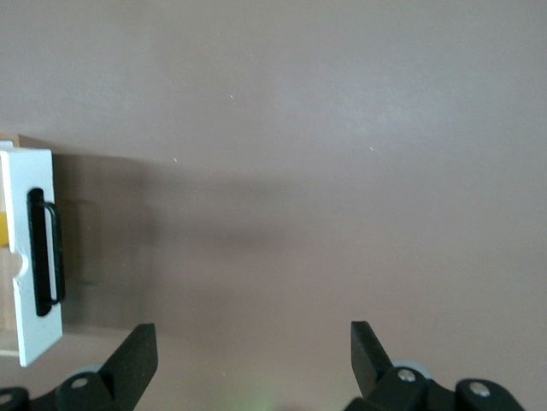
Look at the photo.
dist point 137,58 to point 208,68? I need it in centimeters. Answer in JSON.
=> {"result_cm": 13.0}
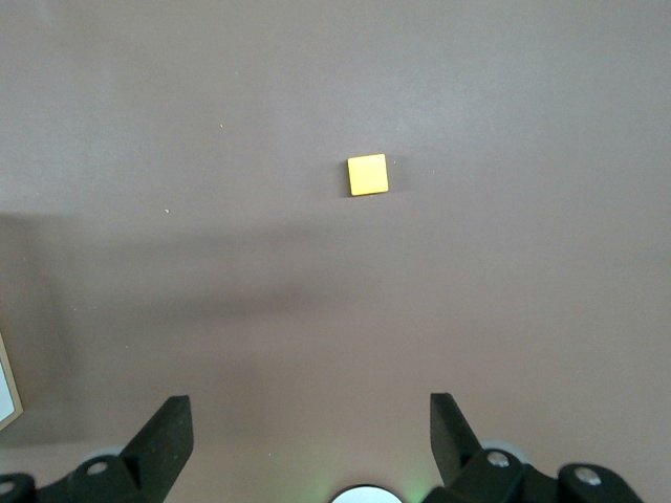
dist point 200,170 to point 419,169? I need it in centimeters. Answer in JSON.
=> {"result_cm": 32.3}
